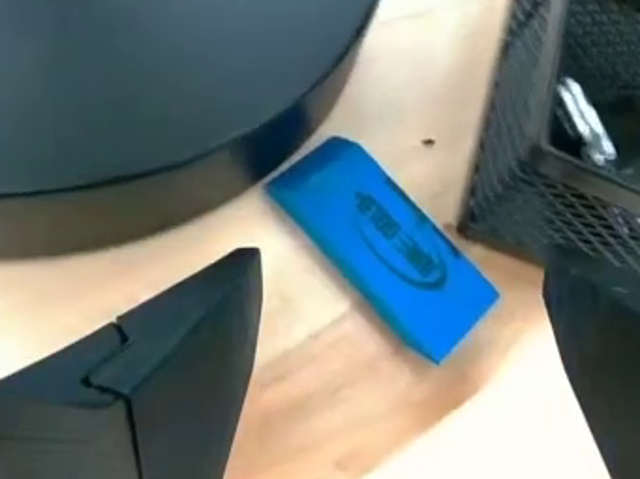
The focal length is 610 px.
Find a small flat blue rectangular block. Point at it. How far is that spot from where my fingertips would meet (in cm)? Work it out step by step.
Where the fingertips would meet: at (410, 277), depth ≈ 11.0 cm
Small flat blue rectangular block: at (381, 243), depth ≈ 12.0 cm
Forward = object depth − fingertip depth = 12.0 − 11.0 = 1.0 cm
Right of the fingertips ≈ -0.5 cm
Down from the fingertips ≈ -0.5 cm
Distance = √(forward² + right² + down²) = √(1.0² + (-0.5)² + (-0.5)²) = 1.2 cm
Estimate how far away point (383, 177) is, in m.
0.127
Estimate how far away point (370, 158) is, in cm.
12.8
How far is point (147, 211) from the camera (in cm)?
10.5
